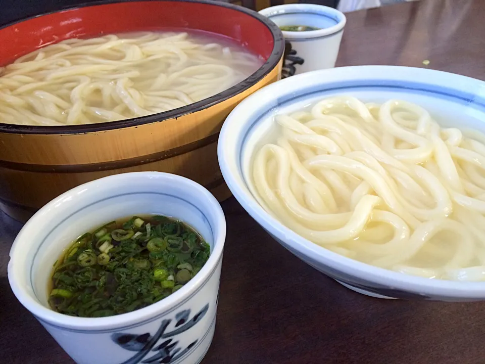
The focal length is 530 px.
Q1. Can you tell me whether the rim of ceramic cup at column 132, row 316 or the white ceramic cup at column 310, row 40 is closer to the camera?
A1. rim of ceramic cup

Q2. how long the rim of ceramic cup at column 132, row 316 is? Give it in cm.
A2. 9.5

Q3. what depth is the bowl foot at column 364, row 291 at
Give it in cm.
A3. 28.0

